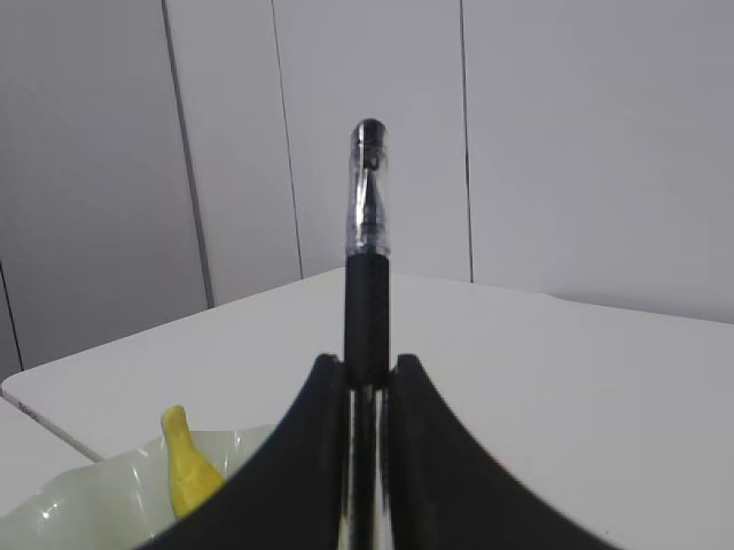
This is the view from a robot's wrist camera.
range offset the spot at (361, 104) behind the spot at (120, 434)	48.9 centimetres
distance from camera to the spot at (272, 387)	58.8 centimetres
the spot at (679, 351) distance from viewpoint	60.4 centimetres
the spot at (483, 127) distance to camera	85.8 centimetres
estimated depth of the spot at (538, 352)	63.1 centimetres
